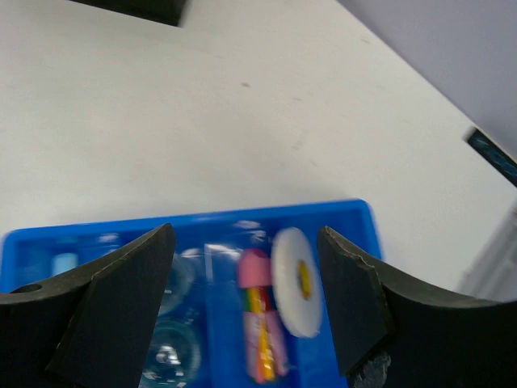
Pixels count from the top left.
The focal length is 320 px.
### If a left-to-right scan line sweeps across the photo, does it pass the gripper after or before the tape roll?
before

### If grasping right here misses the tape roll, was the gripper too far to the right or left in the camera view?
left

